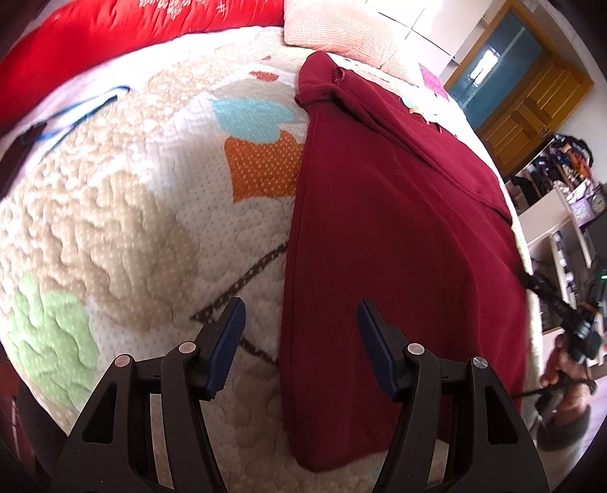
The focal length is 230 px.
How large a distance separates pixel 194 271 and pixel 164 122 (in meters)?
0.157

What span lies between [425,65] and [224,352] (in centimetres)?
235.1

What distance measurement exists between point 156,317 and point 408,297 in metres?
0.166

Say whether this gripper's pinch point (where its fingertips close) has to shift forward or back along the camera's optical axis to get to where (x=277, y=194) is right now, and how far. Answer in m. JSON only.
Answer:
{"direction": "forward", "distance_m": 0.039}

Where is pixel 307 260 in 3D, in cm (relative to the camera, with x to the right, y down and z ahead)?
(0.4, 0.8, 14.5)

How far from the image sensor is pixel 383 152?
0.755 ft

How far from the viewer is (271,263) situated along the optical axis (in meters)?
0.147

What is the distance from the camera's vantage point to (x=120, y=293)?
105 mm

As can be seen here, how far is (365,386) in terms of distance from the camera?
0.391 feet

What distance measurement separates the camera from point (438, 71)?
4.423 ft

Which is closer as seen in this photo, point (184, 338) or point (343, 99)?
point (184, 338)

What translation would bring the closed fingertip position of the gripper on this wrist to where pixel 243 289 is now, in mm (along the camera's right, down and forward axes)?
(-34, -10, 5)

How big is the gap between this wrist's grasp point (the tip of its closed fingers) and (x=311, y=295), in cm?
1.2

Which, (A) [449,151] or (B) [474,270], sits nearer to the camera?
(B) [474,270]

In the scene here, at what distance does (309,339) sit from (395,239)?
0.104 metres

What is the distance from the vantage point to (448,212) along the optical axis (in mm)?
227

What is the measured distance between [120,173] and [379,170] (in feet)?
0.751

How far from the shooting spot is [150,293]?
11.4 cm

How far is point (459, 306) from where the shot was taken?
0.160 meters

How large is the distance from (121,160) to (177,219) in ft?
0.267

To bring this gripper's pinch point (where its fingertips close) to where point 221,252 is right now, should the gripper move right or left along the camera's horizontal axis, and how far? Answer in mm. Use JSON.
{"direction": "left", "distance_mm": 49}

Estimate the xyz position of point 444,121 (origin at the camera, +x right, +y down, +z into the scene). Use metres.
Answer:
(0.350, -0.310, 0.431)

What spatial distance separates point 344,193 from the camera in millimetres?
180

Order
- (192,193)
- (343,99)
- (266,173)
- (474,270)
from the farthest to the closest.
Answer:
(343,99) → (474,270) → (266,173) → (192,193)

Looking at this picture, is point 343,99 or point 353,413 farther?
point 343,99

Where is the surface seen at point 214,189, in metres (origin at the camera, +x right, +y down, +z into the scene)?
(-0.061, -0.042, 0.155)

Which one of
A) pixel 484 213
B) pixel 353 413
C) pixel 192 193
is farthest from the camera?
pixel 484 213
